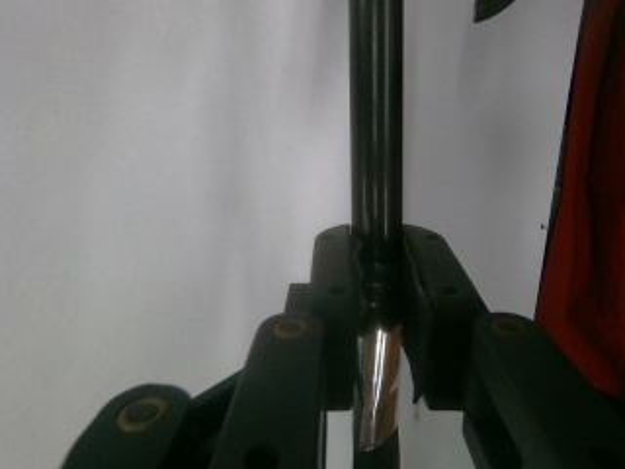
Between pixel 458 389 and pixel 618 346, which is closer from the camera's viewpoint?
pixel 458 389

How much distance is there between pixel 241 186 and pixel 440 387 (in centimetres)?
10.9

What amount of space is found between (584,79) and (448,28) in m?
0.125

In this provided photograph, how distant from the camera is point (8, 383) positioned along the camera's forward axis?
15.1 cm

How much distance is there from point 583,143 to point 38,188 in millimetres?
255

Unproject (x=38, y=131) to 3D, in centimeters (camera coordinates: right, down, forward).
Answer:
(-9.8, -3.7, 15.7)

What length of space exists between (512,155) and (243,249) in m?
0.111

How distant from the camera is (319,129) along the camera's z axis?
0.161 metres

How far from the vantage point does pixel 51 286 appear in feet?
0.505

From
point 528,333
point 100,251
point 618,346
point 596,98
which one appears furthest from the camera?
point 596,98

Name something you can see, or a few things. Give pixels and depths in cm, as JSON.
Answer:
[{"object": "black rod", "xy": [375, 118], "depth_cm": 8.0}]

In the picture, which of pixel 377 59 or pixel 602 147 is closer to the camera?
pixel 377 59

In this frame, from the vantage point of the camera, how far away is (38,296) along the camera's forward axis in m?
0.153

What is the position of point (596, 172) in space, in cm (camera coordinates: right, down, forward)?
(14.8, -3.2, 21.2)

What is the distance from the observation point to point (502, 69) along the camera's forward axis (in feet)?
0.542

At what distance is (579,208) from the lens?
21.2cm

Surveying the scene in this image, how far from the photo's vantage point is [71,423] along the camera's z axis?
152mm

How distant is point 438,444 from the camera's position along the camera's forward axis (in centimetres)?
15.6
